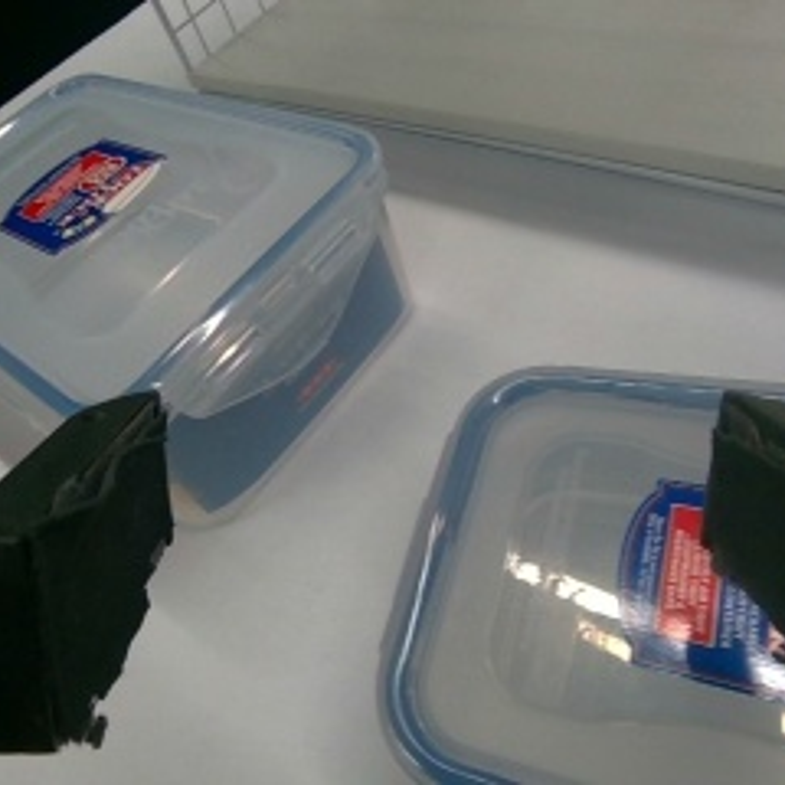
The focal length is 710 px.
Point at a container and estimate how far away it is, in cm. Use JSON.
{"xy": [142, 246], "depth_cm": 21.3}
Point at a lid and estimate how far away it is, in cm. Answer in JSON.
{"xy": [551, 688], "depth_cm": 12.4}
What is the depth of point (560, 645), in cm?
12.8
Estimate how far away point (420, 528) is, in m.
0.15
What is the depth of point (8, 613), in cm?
6.6
